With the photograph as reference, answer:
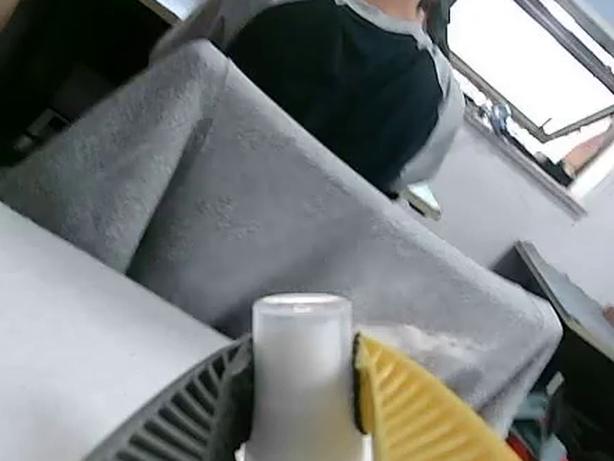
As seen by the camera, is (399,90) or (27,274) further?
(399,90)

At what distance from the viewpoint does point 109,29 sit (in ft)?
4.975

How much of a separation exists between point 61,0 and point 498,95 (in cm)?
125.5

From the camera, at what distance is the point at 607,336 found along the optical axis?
1753mm

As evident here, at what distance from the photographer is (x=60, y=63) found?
1545 mm

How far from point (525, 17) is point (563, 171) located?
51.1 centimetres

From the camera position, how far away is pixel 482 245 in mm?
2077

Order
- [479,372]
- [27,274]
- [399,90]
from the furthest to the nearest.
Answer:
1. [399,90]
2. [479,372]
3. [27,274]

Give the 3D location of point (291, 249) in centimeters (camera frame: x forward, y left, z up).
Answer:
(51.7, 1.3, -1.5)

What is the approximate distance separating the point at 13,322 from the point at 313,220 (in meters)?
0.225

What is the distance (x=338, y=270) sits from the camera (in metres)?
0.520

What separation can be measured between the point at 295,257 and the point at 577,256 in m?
1.821

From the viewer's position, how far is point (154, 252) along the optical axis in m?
0.533

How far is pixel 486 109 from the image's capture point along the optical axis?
1.937 m

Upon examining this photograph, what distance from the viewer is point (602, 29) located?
5.829 ft

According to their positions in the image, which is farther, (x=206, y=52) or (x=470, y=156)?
(x=470, y=156)

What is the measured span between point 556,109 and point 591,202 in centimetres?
33.9

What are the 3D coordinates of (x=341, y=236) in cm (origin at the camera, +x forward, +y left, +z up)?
(50.8, -2.8, -0.5)

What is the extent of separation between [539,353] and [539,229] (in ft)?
5.125

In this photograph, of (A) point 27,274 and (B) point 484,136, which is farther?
(B) point 484,136

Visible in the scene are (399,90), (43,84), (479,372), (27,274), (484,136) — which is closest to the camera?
(27,274)

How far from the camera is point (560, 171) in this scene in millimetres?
2011

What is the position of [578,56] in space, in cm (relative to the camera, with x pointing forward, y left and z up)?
(185.0, -81.4, 52.3)
